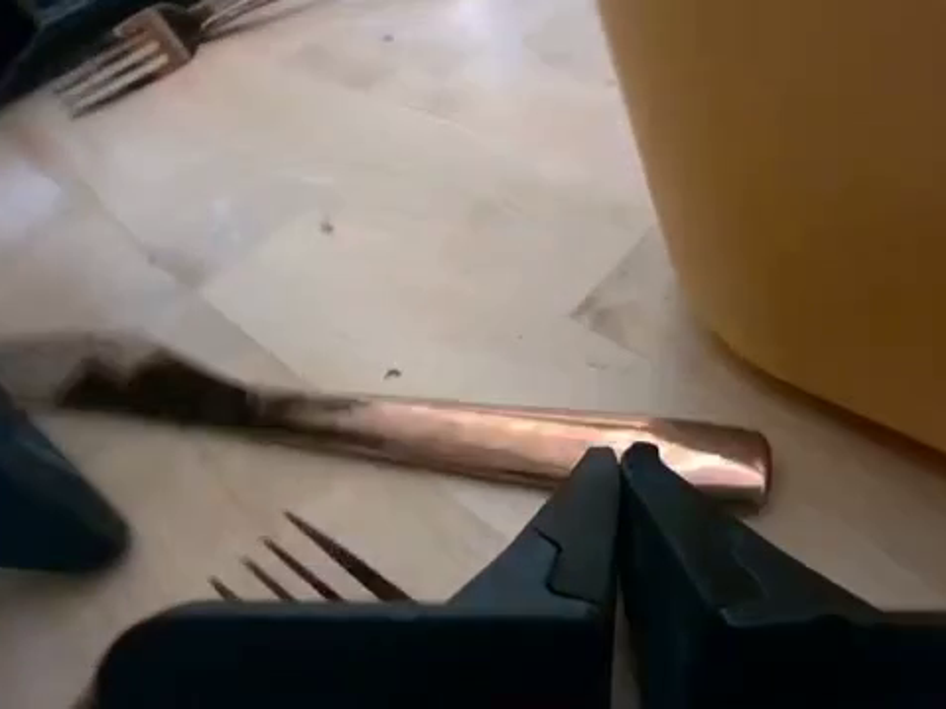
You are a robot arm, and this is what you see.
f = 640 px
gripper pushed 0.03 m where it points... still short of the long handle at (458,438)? No
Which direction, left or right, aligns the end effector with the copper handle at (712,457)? Right
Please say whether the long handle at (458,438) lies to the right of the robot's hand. No
